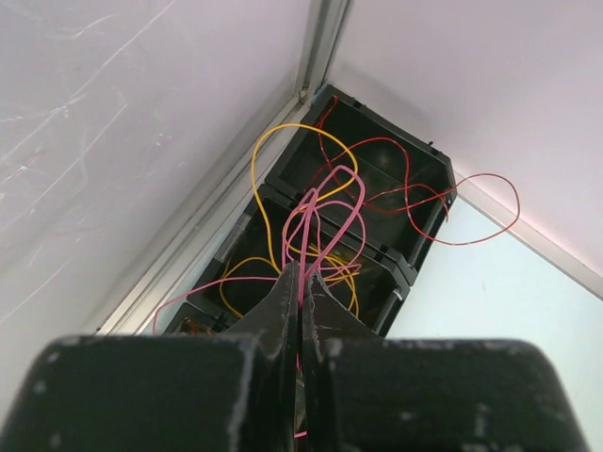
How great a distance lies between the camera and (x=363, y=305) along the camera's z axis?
39.4 centimetres

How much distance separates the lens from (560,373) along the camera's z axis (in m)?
0.413

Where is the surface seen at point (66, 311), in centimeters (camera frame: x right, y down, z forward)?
(-20.1, 6.9, 30.7)

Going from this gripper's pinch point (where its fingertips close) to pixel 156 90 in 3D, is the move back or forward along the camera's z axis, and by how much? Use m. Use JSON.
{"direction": "forward", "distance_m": 0.070}

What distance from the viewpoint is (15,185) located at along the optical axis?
0.170 m

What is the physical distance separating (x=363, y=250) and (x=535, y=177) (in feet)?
0.692

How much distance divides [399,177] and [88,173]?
31.6 centimetres

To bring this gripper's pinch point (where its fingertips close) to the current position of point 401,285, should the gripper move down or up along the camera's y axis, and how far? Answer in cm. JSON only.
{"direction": "down", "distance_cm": 3.7}

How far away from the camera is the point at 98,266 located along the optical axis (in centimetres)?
30.7

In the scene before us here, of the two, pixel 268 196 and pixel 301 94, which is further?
pixel 301 94

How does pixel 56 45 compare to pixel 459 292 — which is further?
pixel 459 292

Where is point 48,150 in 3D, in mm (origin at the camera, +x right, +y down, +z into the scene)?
(-122, -38, 174)

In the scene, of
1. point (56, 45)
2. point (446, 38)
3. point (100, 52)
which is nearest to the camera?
point (56, 45)

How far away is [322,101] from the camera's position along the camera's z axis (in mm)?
355

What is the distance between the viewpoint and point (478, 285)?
1.381 feet

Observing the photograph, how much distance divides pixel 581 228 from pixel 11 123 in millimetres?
499

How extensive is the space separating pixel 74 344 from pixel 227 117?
0.332 m

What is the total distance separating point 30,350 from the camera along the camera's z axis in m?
0.297

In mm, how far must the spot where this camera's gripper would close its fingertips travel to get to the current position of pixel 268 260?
245

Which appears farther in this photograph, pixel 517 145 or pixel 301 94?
pixel 301 94

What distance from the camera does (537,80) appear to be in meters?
0.297

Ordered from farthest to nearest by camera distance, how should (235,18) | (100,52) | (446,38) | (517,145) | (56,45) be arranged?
(517,145) > (446,38) > (235,18) > (100,52) > (56,45)

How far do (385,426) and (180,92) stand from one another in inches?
10.06

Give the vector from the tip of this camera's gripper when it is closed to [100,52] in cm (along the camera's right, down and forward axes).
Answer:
(-9.0, -9.7, 1.4)

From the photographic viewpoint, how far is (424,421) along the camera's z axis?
0.030 metres

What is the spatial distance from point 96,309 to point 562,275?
52.5cm

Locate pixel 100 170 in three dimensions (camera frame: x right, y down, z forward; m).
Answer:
(-0.124, -0.035, 0.222)
